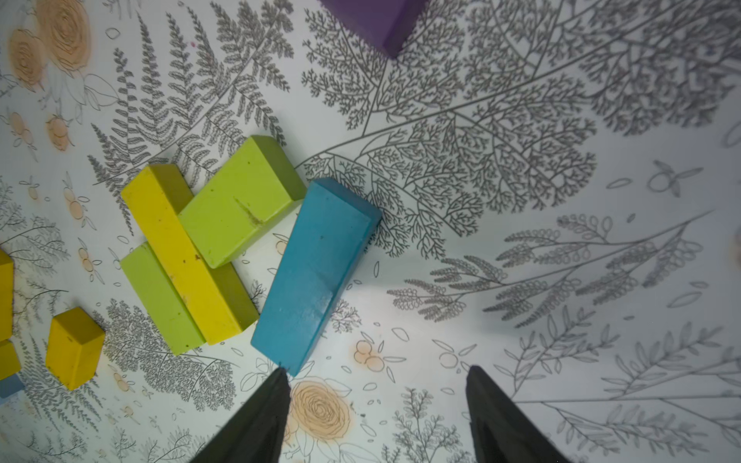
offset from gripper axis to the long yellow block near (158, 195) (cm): 10.7 to the left, then 4.6 up
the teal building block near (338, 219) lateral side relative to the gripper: left
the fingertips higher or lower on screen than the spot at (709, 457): higher
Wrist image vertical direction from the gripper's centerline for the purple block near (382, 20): up
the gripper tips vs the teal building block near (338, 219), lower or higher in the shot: lower
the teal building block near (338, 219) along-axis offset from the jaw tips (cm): 3.2
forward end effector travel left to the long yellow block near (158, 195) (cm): 5.8
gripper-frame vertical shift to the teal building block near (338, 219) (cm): 4.6 up
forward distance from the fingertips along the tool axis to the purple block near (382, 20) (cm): 3.8
